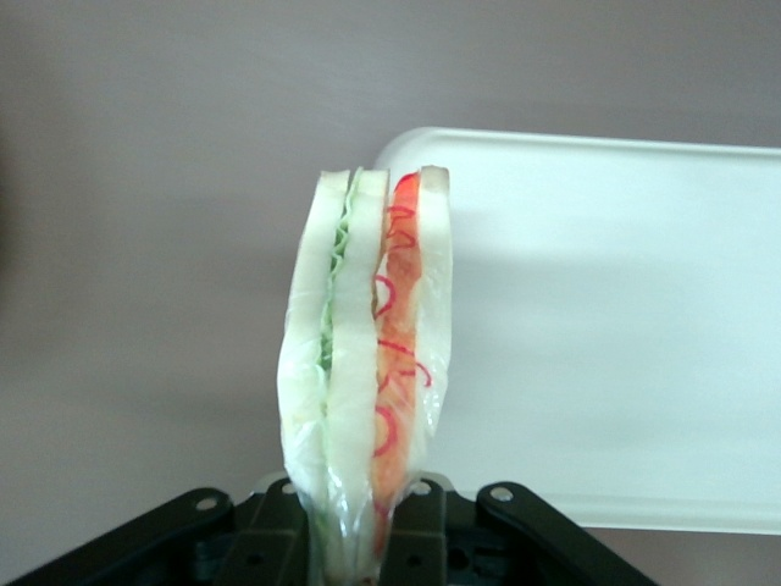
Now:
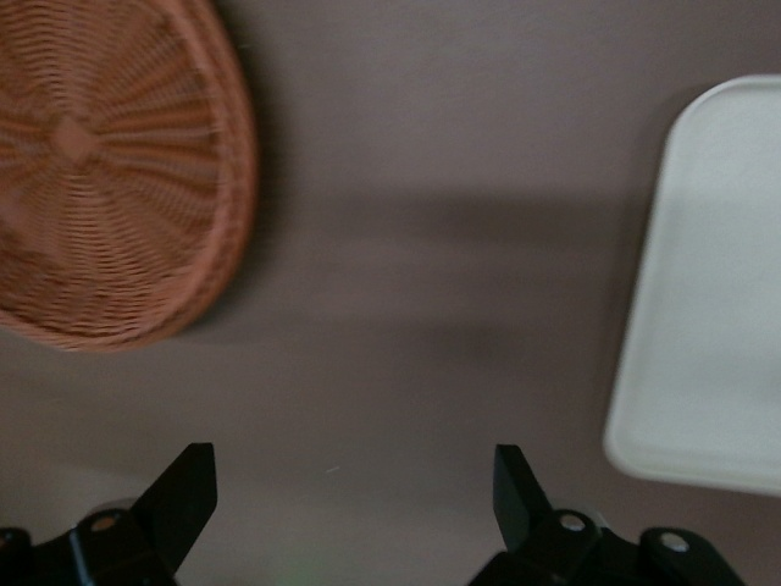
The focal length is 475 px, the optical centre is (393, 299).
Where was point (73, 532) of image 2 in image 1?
on the gripper
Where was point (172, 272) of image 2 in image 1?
out of view
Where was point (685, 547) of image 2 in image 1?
on the gripper
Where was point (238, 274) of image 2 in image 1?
out of view
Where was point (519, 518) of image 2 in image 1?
on the gripper
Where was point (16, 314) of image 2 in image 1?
out of view
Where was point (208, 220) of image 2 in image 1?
out of view
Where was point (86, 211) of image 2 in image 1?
out of view
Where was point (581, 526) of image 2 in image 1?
on the gripper
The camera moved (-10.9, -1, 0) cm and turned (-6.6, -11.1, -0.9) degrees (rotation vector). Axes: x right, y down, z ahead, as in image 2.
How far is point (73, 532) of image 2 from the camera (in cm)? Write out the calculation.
Same point in image 1: it moves with the camera, so can't triangulate
Estimated depth ≈ 10.3 cm
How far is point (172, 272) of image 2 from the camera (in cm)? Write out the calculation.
Same point in image 1: out of view, so can't triangulate
Estimated depth ≈ 34.7 cm
